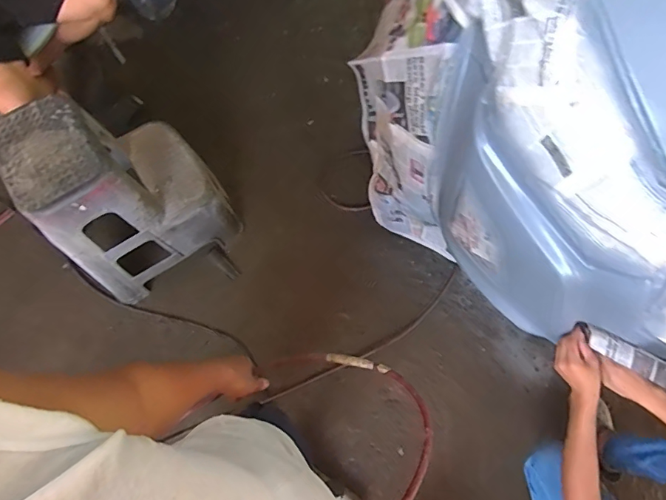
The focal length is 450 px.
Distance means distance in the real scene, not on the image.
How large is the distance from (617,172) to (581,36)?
0.670 feet

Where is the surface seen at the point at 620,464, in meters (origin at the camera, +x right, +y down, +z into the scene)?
(0.846, 0.632, 1.333)

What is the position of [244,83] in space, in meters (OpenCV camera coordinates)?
(-0.383, -0.717, 1.926)

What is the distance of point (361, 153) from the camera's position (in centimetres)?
175.7

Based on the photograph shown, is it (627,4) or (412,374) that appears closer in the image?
(627,4)

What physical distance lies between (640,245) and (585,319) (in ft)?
0.868

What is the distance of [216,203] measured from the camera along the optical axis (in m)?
1.435

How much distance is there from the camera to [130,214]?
47.47 inches

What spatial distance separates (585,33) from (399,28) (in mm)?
483

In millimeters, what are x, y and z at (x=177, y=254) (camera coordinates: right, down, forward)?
(-526, 13, 1505)

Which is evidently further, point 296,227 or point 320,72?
point 320,72

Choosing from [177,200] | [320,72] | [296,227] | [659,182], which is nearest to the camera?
[659,182]

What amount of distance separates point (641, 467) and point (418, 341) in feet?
2.277

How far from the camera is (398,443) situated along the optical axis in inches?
54.01

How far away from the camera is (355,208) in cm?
176.3

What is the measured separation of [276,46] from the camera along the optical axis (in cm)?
196.6

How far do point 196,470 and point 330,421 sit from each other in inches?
47.80

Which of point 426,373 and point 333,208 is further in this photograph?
point 333,208

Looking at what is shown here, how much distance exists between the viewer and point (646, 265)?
0.724 meters

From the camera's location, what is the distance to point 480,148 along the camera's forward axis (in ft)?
2.960

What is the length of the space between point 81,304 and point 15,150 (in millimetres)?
648

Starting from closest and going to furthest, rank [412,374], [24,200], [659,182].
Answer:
[659,182], [24,200], [412,374]

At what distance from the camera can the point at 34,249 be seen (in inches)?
65.07
